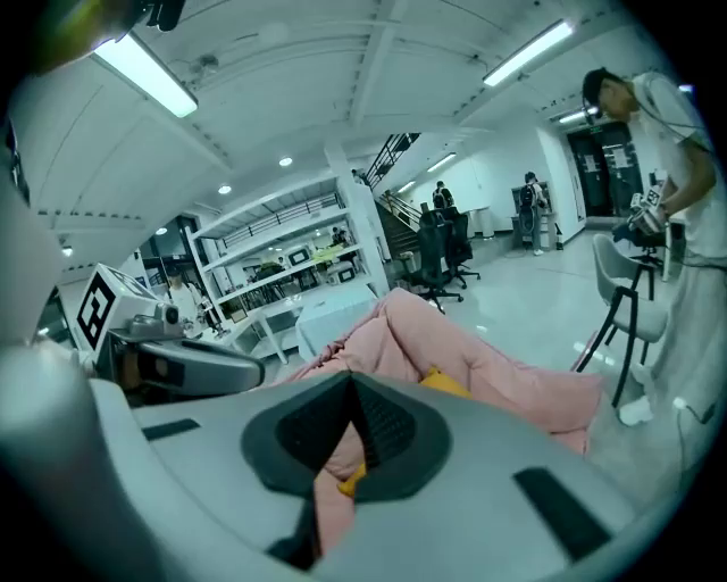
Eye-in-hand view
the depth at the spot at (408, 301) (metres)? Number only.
0.51
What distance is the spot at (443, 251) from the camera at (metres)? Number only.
1.74
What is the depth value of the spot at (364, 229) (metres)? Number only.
2.19
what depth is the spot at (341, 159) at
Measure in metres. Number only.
2.08
